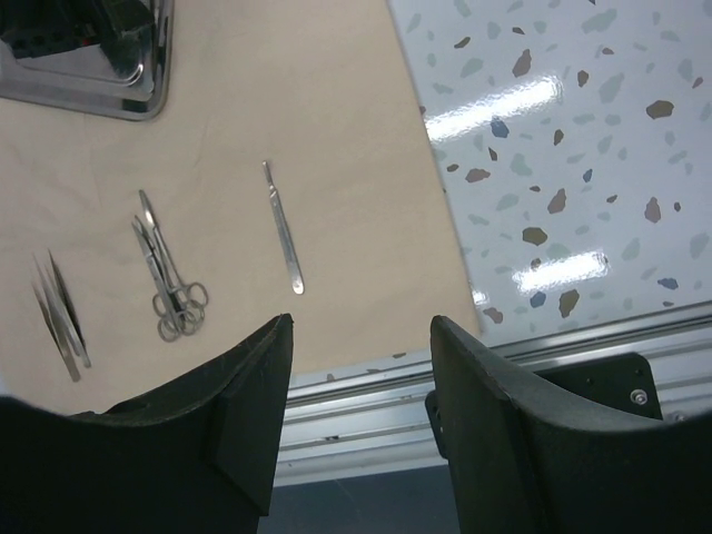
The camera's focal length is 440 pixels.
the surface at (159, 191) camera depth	46.3 centimeters
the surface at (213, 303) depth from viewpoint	47.2 centimeters
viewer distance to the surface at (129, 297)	49.7 centimeters
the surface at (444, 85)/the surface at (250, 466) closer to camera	the surface at (250, 466)
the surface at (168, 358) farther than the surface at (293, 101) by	8.7 centimeters
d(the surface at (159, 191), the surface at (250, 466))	43.5 centimeters
